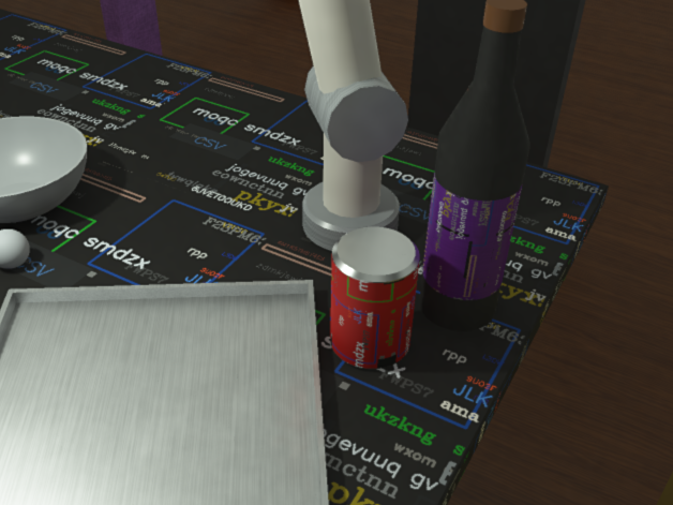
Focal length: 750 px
### From the camera's point of view, which is nearer: the bowl at x=5, y=167 or the bottle at x=477, y=181?
[A] the bottle
[B] the bowl
A

### which is deeper the spot at x=179, y=358 or the spot at x=86, y=498
[A] the spot at x=86, y=498
[B] the spot at x=179, y=358
B

### How far away does the can at x=373, y=296 sit from the point where this was shot?
[A] 613 mm
[B] 310 mm
A

### Is the tray at x=138, y=444 in front of the spot at x=624, y=340, as seen from the camera?
[A] Yes
[B] No
A

### What depth does the camera see the spot at x=159, y=291 at?
[A] 1437 mm
[B] 731 mm
B

### Looking at this photo, is the spot at x=630, y=380 farther from the camera than the spot at x=181, y=475?
[A] Yes
[B] No
A

### I want to know how far the can at x=373, y=296 is from the bottle at x=477, y=181.
[A] 126 mm
[B] 60 mm
A

